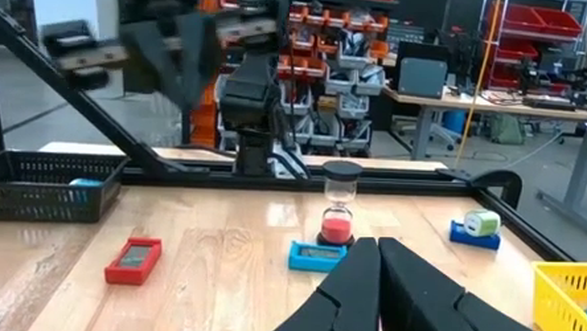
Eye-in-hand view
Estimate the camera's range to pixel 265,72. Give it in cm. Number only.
60.8
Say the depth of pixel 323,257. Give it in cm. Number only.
46.0
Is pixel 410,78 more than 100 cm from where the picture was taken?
Yes
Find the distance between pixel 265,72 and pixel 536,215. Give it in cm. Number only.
256.3
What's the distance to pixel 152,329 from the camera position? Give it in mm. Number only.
364
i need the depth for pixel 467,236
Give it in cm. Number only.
52.9
